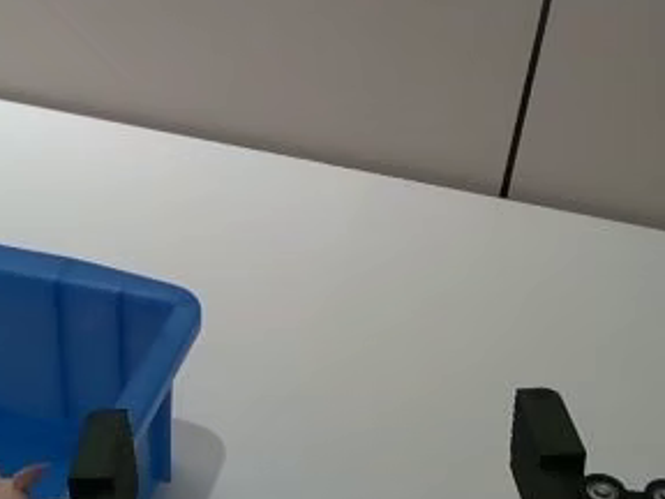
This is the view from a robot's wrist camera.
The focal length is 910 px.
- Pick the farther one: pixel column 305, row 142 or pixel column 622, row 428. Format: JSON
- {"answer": "pixel column 305, row 142"}
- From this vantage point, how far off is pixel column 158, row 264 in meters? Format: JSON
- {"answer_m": 0.444}
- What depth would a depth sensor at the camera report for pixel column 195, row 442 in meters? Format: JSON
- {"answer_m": 0.353}
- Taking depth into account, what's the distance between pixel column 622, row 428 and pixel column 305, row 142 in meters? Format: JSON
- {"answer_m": 0.254}
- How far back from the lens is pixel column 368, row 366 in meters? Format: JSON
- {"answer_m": 0.398}
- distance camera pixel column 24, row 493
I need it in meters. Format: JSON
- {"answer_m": 0.288}
